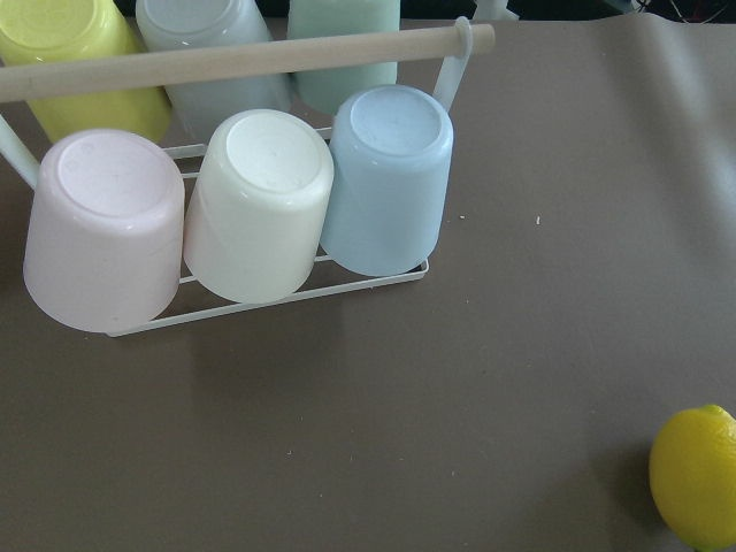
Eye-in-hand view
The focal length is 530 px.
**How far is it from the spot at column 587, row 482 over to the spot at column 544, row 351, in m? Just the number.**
0.093

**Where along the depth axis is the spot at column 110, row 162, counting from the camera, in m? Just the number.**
0.226

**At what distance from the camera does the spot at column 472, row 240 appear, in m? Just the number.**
0.414

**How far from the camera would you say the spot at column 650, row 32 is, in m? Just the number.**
0.509

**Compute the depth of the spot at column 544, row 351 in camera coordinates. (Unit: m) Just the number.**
0.392

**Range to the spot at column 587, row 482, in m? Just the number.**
0.366

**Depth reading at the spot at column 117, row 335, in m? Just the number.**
0.354

